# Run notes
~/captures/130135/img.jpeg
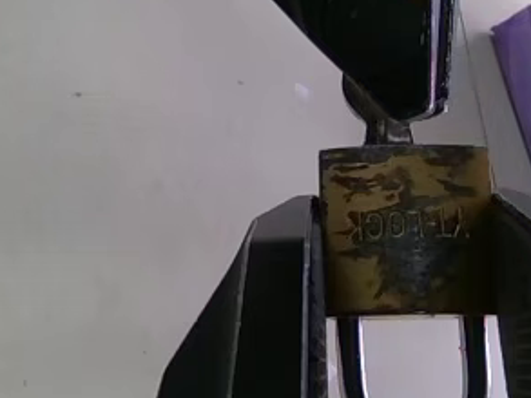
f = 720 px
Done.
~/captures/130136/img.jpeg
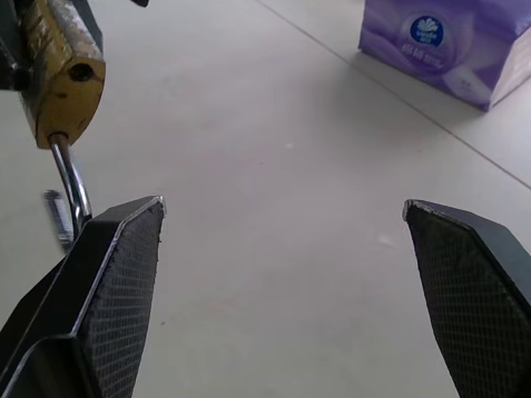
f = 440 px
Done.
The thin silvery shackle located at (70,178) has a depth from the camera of 5.0 in.
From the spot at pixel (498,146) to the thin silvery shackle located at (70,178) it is 11.2 in.
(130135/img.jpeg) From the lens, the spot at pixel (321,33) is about 4.1 in away.
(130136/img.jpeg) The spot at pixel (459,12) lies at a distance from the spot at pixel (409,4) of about 1.5 in.
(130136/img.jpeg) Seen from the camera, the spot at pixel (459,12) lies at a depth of 11.5 in.
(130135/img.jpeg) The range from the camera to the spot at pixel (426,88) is 4.2 in.
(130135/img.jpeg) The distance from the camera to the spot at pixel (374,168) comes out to 3.8 in.
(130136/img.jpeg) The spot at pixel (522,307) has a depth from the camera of 2.5 in.
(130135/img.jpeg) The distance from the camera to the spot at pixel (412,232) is 3.7 in.
